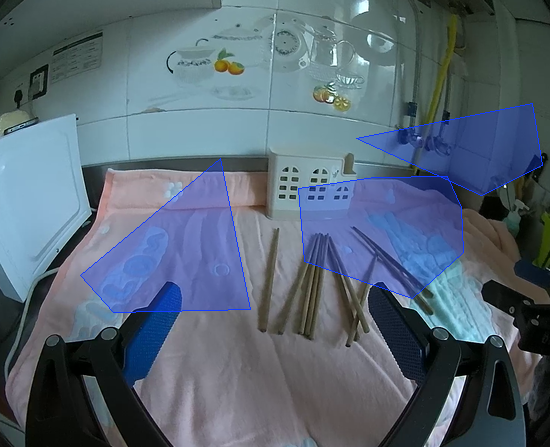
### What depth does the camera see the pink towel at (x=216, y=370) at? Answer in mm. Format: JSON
{"answer_mm": 201}

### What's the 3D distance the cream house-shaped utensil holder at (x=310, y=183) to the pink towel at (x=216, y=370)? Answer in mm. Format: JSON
{"answer_mm": 377}

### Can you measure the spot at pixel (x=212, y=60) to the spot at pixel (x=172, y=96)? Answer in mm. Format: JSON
{"answer_mm": 118}

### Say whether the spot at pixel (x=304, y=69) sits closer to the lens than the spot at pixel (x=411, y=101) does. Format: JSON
{"answer": true}

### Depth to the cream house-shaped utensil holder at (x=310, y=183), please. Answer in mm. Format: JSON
{"answer_mm": 464}

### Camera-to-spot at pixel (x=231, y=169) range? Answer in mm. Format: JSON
{"answer_mm": 500}

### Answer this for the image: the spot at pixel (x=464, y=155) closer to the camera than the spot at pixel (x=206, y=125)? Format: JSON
{"answer": false}

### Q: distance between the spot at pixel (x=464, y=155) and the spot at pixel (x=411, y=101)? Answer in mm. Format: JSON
{"answer_mm": 288}

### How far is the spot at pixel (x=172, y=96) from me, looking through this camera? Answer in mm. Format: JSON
{"answer_mm": 414}

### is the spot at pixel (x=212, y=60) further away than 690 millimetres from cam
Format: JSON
{"answer": false}

